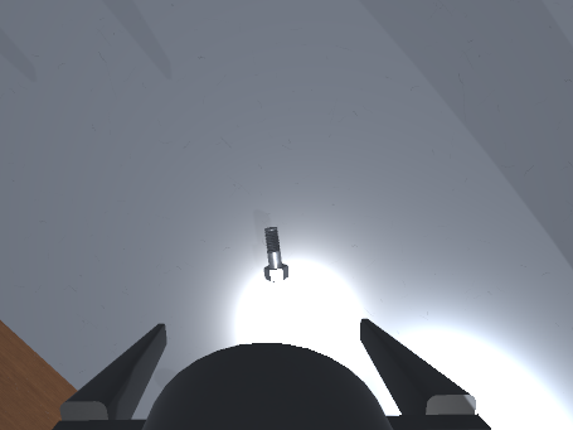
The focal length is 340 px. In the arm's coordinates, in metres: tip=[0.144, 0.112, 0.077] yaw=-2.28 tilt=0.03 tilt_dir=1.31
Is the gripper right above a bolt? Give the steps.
Bolt: at (275, 257)
Where the gripper would land: (265, 257)
Error right in the picture: about 0.007 m
Error up in the picture: about 0.002 m
Picture right, in the arm's axes = (cos(yaw), sin(yaw)) = (cos(-2.28), sin(-2.28)) = (-0.651, -0.759)
Picture up, in the arm's axes = (-sin(yaw), cos(yaw)) = (0.759, -0.651)
Move = error right * picture right + error up * picture up = 0.007 * (-0.651, -0.759) + 0.002 * (0.759, -0.651) = (-0.003, -0.007) m
Target = tip + move = (0.144, 0.112) + (-0.003, -0.007) = (0.141, 0.105) m
Length of the move = sqrt((-0.003)^2 + (-0.007)^2) = 0.008 m
Lined up (within 0.02 m)? 0.008 < 0.02, so yes
